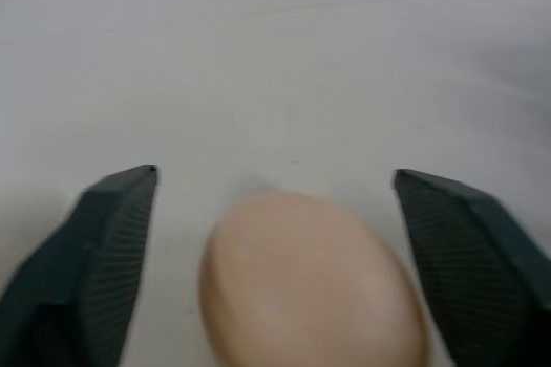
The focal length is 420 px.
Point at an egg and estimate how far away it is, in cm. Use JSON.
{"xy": [313, 317], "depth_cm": 7.4}
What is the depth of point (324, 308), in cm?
7.5
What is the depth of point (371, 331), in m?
0.073
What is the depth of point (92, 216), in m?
0.069
